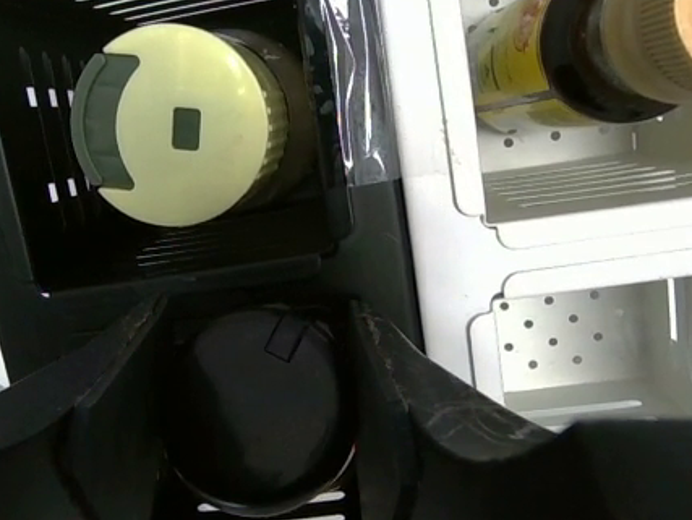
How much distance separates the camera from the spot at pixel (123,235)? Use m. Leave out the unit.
0.191
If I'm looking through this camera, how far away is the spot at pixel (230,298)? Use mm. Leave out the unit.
155
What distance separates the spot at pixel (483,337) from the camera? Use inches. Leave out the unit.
6.1
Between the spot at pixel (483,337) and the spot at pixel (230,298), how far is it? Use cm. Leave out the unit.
6.1
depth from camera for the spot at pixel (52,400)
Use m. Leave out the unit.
0.083
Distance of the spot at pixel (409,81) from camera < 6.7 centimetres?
No.
